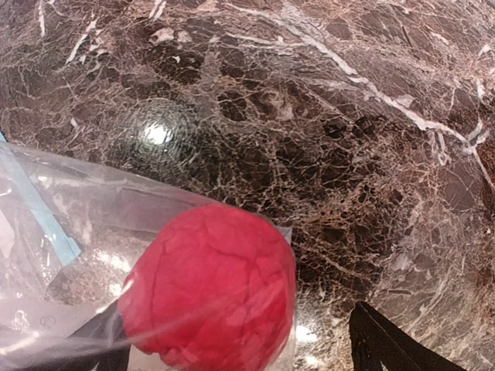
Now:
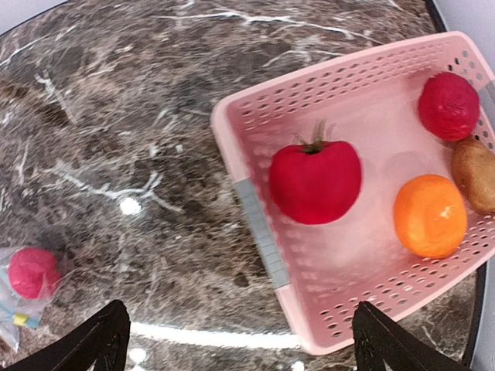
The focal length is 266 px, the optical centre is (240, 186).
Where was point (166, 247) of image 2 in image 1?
[473, 242]
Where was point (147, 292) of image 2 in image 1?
[421, 309]
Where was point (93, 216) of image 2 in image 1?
[371, 144]
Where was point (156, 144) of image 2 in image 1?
[482, 84]
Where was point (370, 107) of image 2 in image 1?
out of view
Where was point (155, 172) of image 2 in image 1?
[481, 122]
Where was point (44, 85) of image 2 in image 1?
out of view
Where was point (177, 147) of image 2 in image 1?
out of view
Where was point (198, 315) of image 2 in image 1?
[460, 344]
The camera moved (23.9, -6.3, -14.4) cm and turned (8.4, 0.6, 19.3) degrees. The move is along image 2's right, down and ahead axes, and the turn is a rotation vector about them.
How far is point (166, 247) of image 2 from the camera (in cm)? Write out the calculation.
Match in image 1: (473, 242)
Lens distortion: too large to triangulate
Depth ≈ 26.9 cm
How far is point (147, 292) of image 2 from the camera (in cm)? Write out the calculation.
Match in image 1: (421, 309)
Lens distortion: too large to triangulate
Depth ≈ 26.4 cm
